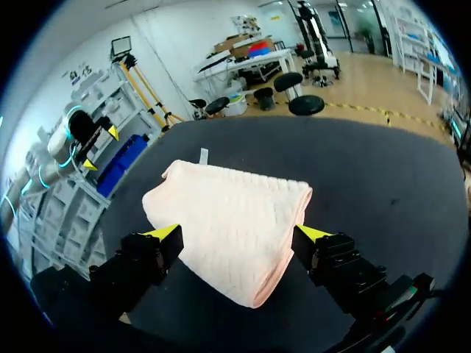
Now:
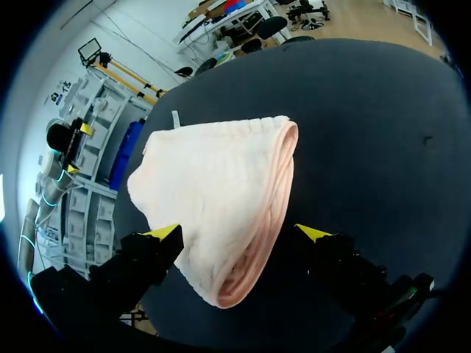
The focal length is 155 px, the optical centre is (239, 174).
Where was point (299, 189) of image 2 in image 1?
hidden
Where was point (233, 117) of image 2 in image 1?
[259, 170]
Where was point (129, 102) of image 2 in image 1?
[138, 114]
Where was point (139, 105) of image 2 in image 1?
[145, 120]
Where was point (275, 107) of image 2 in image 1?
[293, 170]
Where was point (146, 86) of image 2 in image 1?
[158, 104]
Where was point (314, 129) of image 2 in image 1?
[319, 191]
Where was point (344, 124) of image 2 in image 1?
[339, 190]
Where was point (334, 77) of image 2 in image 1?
[338, 153]
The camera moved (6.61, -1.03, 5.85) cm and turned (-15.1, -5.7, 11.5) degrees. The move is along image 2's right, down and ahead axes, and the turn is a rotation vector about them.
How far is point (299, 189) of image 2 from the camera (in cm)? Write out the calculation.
Match in image 1: hidden, so can't triangulate
Depth by eye: about 13.6 cm
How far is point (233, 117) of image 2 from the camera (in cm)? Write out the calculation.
Match in image 1: (259, 170)
Lens distortion: small
Without the rotation = (259, 170) rotated by (15.1, 5.7, -11.5) degrees = (271, 122)
Shift in x = 271 - 233 = 38 px
Pixels from centre = 271 - 239 = 32 px
Depth = (focal length * move right - pixels from centre * move ahead) / shift = (155 * 6.61 - 32 * 5.85) / 38 = (1024.55 - 187.2) / 38 = 837.35 / 38 = 22.0 cm
